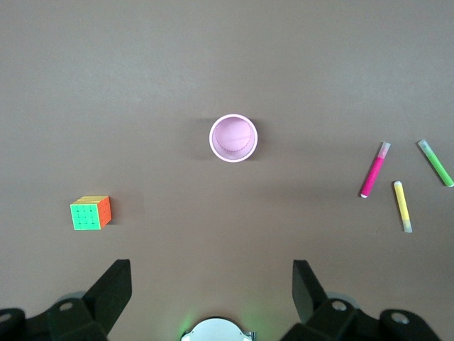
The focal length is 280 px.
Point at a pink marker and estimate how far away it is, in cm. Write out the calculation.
Position in the image: (374, 172)
Opposite edges: (363, 197), (387, 142)
Size in pixels = √((387 - 363)² + (197 - 142)²) = 60 px
Actual size ≈ 13.3 cm
Depth = focal length · actual size / size in pixels = 280 · 13.3 / 60 = 62.1 cm
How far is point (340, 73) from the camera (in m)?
0.58
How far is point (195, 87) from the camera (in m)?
0.59
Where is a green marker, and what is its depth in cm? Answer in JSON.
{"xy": [423, 143], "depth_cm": 60.7}
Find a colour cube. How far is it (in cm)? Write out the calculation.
Position in the image: (90, 212)
Opposite edges: (90, 196), (90, 229)
Size in pixels = 229 - 196 = 33 px
Actual size ≈ 7.6 cm
Depth = focal length · actual size / size in pixels = 280 · 7.6 / 33 = 64.5 cm
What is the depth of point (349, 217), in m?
0.65
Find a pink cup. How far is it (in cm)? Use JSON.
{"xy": [234, 138], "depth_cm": 60.5}
